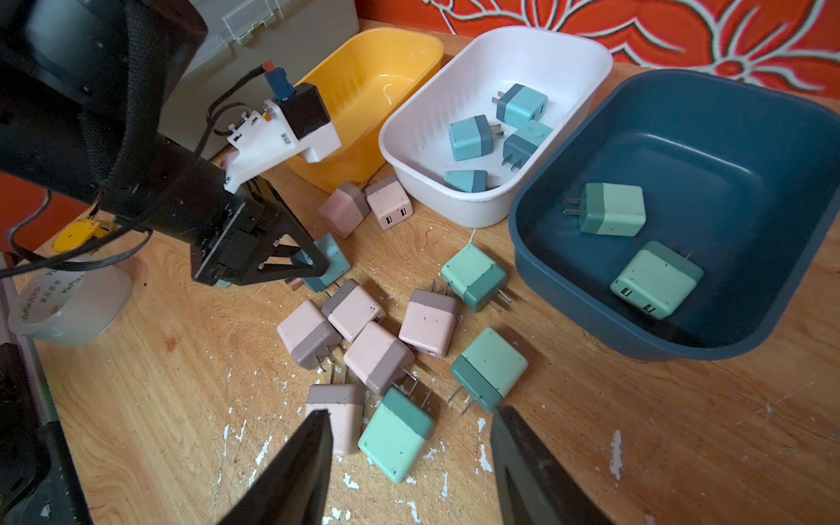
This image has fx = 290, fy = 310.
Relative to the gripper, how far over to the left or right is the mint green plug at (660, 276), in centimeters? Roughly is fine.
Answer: right: 19 cm
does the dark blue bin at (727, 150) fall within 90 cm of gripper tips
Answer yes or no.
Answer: yes
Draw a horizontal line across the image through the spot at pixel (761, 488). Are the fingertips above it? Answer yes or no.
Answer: yes
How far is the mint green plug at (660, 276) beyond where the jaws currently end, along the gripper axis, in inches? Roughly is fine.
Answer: approximately 5 in
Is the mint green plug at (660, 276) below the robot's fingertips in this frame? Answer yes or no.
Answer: no
